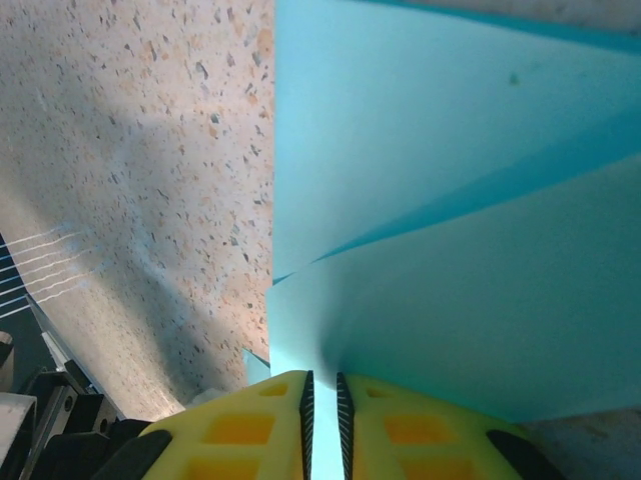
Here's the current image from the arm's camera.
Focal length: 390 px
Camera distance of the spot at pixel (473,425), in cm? 6.4
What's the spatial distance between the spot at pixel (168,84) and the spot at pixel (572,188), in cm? 9.3
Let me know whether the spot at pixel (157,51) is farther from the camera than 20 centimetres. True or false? False.
